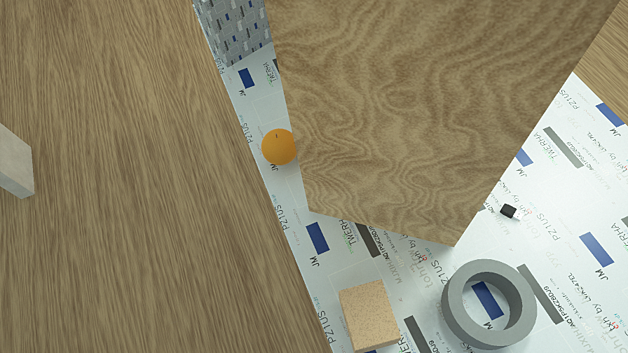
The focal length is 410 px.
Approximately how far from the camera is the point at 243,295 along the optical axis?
124.1cm

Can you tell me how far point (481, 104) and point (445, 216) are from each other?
0.232 meters

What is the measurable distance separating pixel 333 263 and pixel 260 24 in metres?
0.495

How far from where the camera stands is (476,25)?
0.284 metres

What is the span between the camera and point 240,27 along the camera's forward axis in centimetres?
79.1

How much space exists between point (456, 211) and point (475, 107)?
0.205 m

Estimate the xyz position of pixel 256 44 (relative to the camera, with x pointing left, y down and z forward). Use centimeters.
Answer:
(11.9, -27.3, 84.8)

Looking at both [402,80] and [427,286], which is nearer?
[402,80]

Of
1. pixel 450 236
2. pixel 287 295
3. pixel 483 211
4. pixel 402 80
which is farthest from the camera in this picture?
pixel 287 295

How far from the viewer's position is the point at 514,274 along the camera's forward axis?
21.82 inches

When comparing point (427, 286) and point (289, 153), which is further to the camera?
point (289, 153)

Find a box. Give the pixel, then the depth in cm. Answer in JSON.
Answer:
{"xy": [369, 316], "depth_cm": 53.4}

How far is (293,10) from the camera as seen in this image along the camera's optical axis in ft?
1.052

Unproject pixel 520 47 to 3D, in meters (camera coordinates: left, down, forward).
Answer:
(-0.145, -0.091, 0.289)

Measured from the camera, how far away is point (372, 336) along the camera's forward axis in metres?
0.522

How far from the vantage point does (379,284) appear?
0.553 m

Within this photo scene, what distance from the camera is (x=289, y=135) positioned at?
687 millimetres

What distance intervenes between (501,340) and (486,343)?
1.9 cm

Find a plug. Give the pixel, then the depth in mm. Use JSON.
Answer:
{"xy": [511, 212], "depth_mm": 636}
